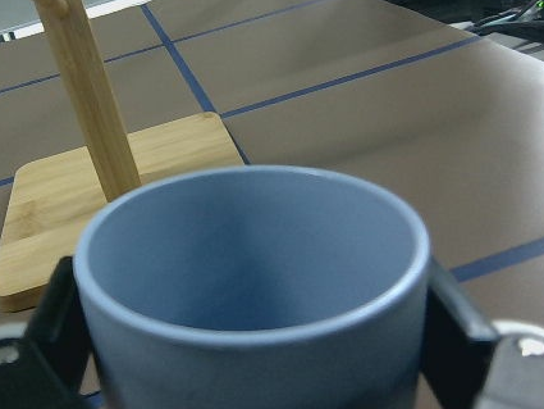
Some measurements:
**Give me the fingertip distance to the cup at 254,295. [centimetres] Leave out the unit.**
1.1

